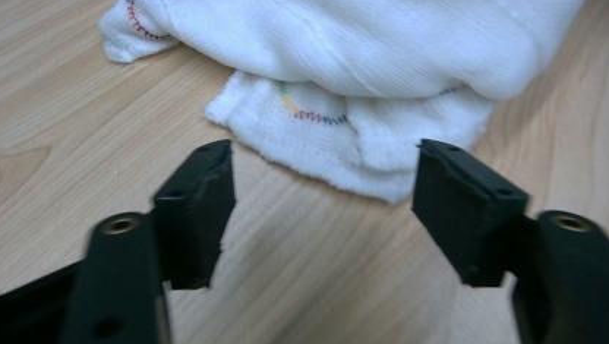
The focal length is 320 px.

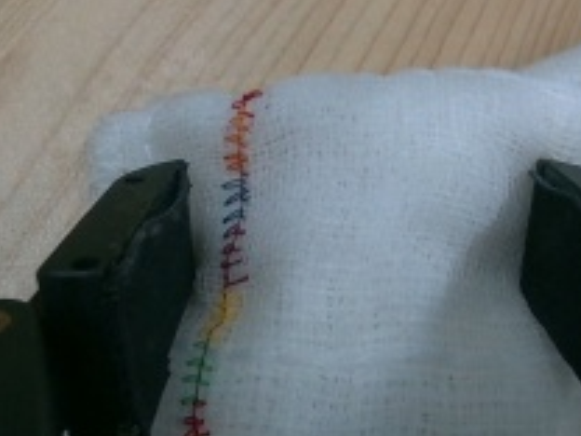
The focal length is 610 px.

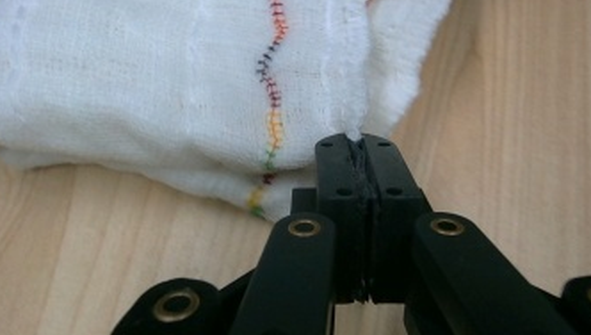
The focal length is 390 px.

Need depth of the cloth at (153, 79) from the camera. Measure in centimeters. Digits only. 10.7
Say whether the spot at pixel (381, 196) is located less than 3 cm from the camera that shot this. no
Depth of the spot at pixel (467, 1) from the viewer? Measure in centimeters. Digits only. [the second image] 13.4
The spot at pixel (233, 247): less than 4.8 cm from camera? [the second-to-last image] no
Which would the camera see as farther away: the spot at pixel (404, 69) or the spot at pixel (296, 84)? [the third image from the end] spot at pixel (296, 84)
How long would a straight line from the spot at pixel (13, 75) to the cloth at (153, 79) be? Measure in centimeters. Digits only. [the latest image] 3.7
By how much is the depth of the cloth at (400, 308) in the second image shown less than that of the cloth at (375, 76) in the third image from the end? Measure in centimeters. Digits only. 3.7
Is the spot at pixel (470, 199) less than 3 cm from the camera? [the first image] no
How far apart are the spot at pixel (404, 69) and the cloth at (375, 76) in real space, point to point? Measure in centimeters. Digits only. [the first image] 1.1
